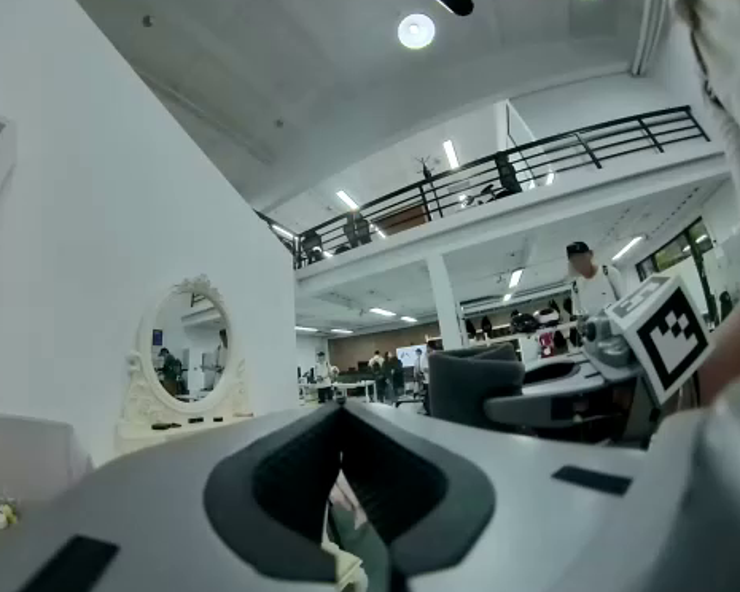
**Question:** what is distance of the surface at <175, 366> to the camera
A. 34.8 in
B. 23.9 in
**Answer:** A

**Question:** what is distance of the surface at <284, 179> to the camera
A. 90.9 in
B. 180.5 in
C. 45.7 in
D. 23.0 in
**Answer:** B

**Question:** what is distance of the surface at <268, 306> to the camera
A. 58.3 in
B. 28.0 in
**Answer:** A

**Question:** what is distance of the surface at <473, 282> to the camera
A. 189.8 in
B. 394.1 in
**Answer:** A

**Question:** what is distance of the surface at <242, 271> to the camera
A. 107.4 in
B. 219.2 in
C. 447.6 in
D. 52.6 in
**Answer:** D

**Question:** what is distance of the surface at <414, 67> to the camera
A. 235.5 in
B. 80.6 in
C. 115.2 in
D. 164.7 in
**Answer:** C

